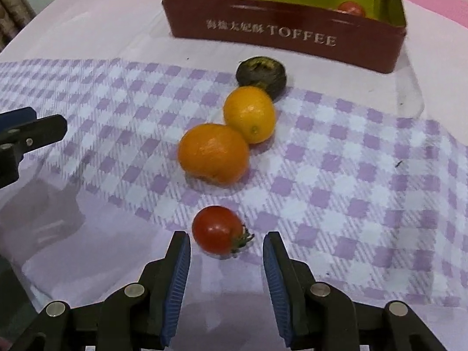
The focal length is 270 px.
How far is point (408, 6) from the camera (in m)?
0.25
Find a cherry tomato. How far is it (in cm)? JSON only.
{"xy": [218, 230], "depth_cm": 14.0}
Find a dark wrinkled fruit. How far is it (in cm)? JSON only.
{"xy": [262, 76], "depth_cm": 18.8}
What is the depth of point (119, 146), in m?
0.20
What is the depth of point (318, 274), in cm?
14.2
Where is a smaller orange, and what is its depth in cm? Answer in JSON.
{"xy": [249, 114], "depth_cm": 16.3}
